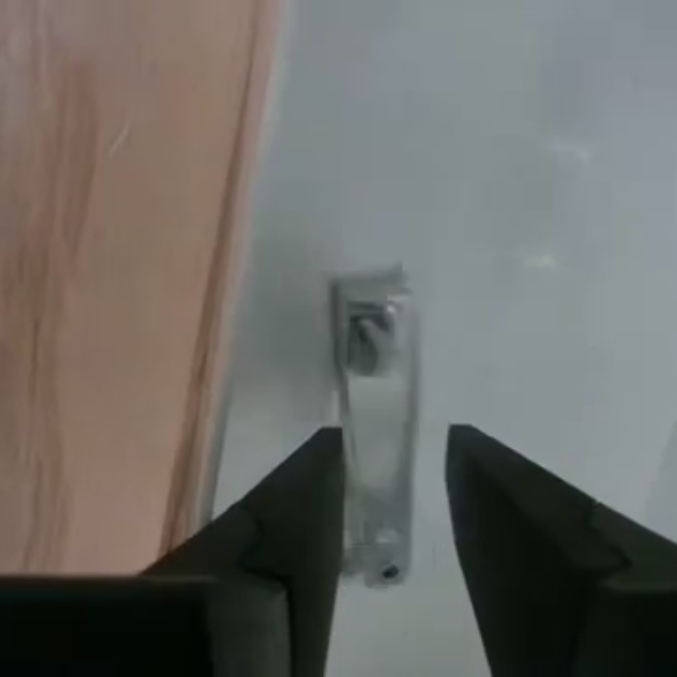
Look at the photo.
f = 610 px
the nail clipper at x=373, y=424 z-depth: 14.0 cm.
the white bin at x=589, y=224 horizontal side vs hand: Right.
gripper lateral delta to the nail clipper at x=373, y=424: Left 0.4 cm.
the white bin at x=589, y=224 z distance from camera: 13.7 cm.
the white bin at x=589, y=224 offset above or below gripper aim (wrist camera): Up 3.4 cm.
